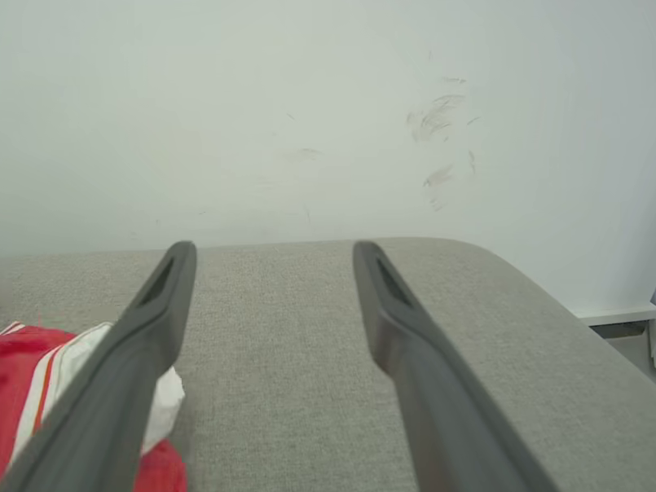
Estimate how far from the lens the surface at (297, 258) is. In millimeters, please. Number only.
437
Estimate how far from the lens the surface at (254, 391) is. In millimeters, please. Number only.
262
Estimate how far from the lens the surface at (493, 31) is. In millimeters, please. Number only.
570
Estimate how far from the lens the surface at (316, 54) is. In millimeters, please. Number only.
528
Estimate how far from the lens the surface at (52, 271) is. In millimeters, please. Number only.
374
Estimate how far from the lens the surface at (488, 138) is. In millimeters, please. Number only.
645
